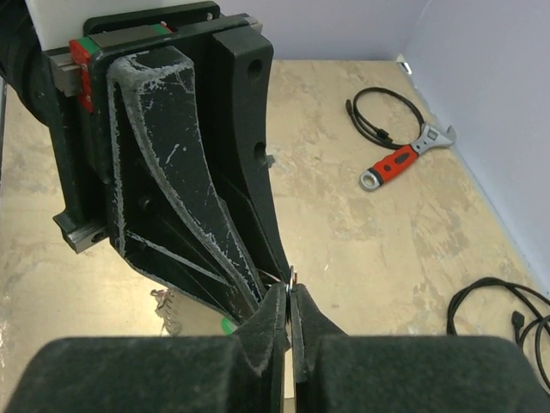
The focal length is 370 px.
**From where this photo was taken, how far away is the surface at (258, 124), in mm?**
144

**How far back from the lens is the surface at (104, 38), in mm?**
105

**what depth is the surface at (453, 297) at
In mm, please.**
509

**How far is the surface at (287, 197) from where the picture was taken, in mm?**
549

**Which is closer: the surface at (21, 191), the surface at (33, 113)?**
surface at (33, 113)

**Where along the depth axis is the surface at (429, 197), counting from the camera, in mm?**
606

